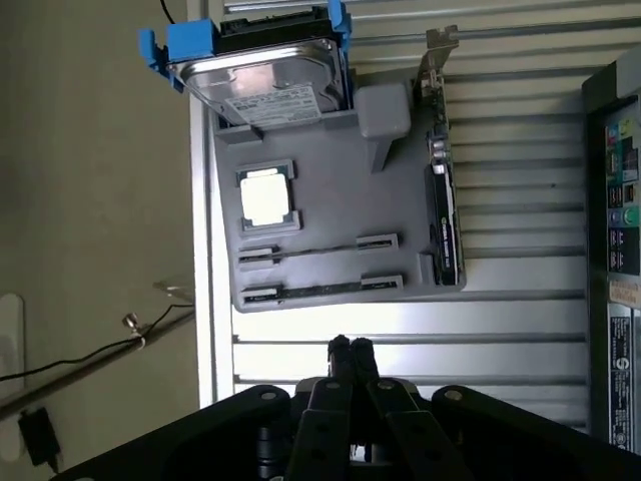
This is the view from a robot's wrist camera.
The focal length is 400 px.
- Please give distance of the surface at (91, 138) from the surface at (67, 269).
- approx. 0.45 m
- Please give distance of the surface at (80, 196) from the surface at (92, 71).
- approx. 0.42 m
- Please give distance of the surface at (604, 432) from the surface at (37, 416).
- approx. 1.59 m
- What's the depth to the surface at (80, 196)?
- approx. 1.31 m
